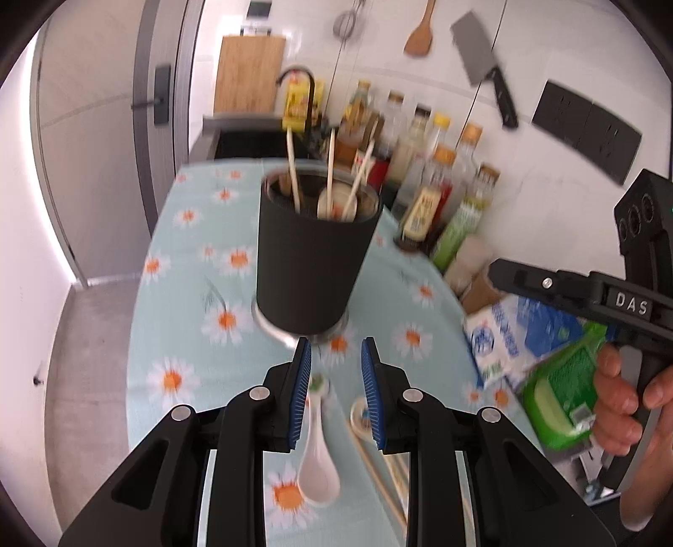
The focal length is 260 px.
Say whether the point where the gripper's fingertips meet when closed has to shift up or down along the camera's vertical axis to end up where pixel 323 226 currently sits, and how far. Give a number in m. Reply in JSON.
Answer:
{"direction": "up", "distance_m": 0.074}

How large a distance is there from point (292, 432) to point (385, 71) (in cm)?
82.9

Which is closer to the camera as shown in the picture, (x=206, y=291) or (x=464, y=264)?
(x=206, y=291)

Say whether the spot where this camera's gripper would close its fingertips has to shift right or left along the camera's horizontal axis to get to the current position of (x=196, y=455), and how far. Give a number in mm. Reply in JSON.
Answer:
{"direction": "left", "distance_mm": 42}

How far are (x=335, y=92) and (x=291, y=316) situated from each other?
1026mm

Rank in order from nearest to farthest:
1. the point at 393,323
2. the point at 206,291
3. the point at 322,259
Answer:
1. the point at 322,259
2. the point at 206,291
3. the point at 393,323

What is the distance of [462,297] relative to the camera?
1.282ft

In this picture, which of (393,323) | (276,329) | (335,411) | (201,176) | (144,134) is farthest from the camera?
(144,134)

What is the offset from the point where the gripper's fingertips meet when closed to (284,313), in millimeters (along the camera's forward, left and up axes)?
(126, 53, 2)

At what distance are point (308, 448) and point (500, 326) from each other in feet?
0.936

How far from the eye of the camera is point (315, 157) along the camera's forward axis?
2.393 feet

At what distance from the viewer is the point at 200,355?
0.246 metres

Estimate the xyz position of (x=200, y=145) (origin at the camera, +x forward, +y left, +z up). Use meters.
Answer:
(0.681, 0.451, 0.444)

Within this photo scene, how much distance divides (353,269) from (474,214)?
0.860 ft

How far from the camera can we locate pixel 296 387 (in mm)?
88

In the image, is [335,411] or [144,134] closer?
[335,411]

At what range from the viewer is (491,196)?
1.135 ft

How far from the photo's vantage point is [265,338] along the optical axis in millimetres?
281

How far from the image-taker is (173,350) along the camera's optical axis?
0.239 m

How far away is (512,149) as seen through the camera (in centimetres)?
31.1

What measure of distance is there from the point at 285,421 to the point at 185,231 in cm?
40.9

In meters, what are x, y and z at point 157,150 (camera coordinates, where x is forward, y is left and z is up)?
(0.839, 0.806, 0.584)

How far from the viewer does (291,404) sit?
0.078 meters

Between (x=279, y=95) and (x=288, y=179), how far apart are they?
3.078 feet

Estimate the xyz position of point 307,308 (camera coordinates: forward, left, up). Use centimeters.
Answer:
(24.9, 2.9, -2.6)

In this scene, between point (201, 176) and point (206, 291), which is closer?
point (206, 291)

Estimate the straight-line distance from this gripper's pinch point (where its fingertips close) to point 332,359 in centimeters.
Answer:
16.1
